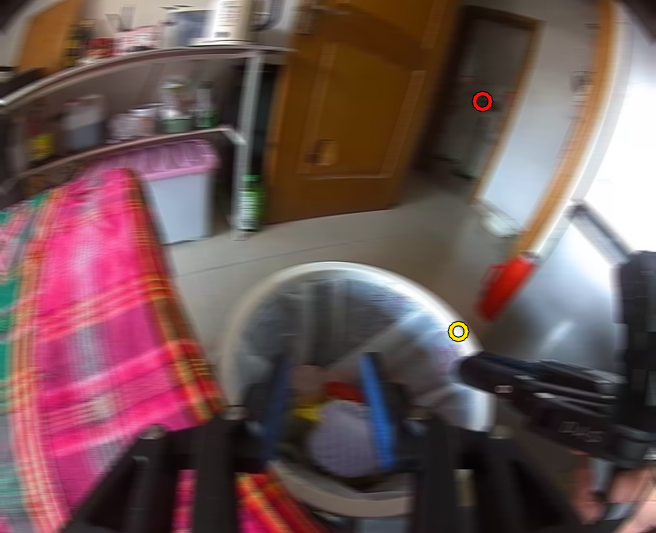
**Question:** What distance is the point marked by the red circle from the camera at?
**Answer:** The scene depth at the point marked by the red circle is 248.1 centimetres.

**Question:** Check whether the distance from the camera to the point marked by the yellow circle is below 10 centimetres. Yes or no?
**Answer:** no

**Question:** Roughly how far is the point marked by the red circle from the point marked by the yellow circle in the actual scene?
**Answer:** In the real scene, the point marked by the red circle and the point marked by the yellow circle are separated by 350.0 centimetres, point to point.

